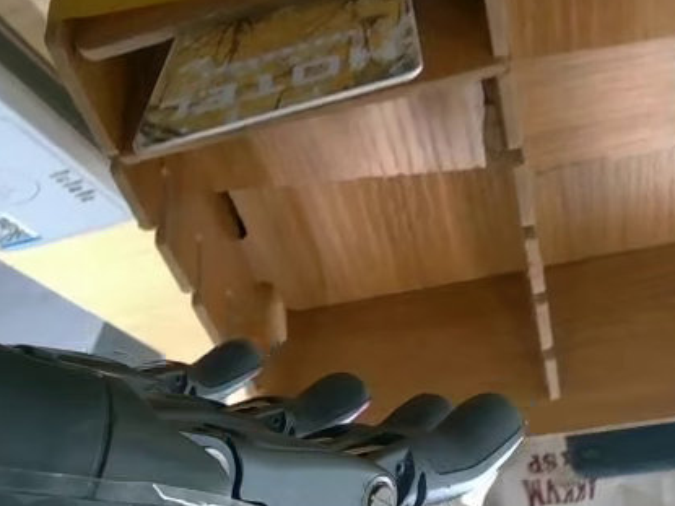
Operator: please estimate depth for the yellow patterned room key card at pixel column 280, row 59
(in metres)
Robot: 0.133 m
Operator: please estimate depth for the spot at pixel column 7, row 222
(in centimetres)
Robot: 30.4 cm
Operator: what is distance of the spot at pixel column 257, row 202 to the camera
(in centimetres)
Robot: 24.3 cm
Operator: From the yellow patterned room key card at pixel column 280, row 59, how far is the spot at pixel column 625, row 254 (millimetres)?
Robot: 173 mm
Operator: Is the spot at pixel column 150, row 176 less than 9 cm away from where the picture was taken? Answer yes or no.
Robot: no
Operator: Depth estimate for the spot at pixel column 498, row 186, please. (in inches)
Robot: 9.2 in
